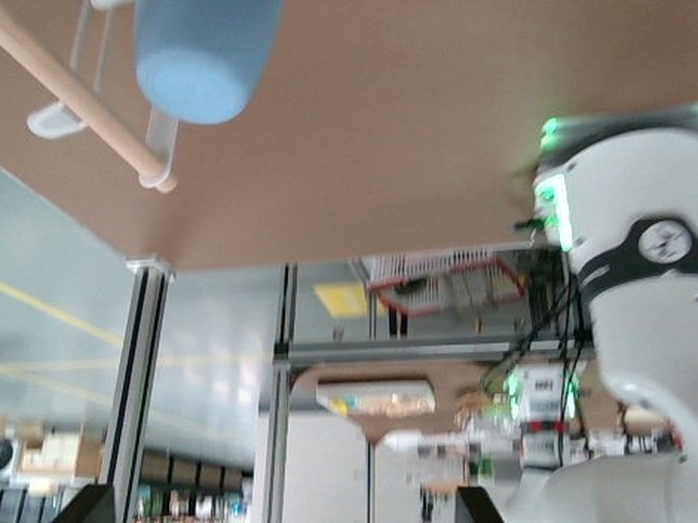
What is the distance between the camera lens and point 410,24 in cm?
43.6

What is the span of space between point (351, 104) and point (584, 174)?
234 millimetres

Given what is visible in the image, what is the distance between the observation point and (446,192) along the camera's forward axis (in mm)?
657

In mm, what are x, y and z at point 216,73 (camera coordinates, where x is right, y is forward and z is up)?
(-60, 261, 85)

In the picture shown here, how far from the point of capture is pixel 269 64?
474mm

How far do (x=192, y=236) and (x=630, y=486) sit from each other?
22.65 inches

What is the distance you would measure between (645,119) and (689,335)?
0.20 meters

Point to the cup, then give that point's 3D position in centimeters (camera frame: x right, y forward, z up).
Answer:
[210, 14], at (-6.3, 26.0, 11.2)

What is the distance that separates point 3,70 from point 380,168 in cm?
35.9

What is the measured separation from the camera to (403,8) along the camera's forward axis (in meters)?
0.42

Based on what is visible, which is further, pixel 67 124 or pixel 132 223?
pixel 132 223

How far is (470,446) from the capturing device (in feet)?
6.26

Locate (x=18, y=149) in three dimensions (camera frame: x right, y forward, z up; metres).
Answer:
(-0.343, 0.584, 0.116)

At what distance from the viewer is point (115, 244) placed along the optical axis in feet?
2.61

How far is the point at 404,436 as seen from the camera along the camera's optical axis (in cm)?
219.9

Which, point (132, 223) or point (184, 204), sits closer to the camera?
point (184, 204)

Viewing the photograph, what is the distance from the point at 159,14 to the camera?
0.842ft

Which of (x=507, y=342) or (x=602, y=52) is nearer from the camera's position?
(x=602, y=52)
